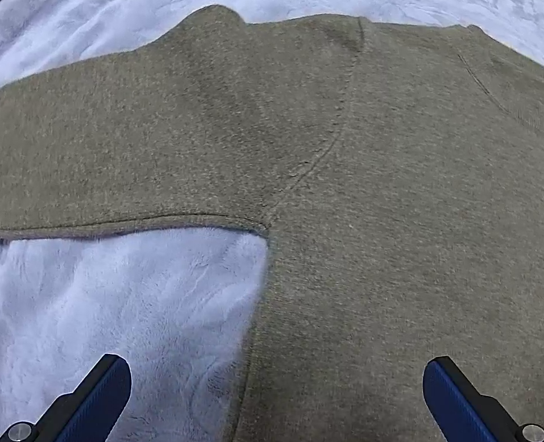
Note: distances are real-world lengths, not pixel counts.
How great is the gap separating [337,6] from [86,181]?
232 millimetres

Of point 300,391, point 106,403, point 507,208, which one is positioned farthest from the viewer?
point 507,208

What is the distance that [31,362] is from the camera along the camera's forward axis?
0.539ft

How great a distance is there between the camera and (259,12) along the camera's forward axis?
24.0 cm

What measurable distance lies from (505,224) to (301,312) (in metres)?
0.151

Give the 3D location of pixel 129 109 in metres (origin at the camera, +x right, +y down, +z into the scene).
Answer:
(-0.091, -0.073, 0.206)

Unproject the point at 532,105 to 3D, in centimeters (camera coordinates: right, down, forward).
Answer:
(22.4, -10.7, 23.0)

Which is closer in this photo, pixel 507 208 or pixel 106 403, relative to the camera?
pixel 106 403

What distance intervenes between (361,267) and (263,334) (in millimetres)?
64

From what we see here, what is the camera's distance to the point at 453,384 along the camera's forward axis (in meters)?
0.084

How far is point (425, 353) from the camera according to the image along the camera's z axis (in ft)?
0.561

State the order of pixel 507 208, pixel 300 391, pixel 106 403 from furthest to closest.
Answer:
pixel 507 208 > pixel 300 391 > pixel 106 403

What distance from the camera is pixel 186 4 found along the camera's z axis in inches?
9.46

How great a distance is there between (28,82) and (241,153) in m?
0.184

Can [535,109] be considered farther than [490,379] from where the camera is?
Yes

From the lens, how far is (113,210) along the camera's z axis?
191 mm

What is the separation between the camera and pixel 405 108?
0.714 feet

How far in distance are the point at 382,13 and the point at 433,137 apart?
12.5 centimetres

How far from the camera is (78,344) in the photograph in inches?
6.72

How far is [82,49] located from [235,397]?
0.272 m

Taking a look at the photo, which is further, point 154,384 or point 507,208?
point 507,208

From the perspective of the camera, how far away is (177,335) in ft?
0.579

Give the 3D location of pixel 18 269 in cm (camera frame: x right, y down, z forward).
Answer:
(-16.3, 2.7, 18.0)
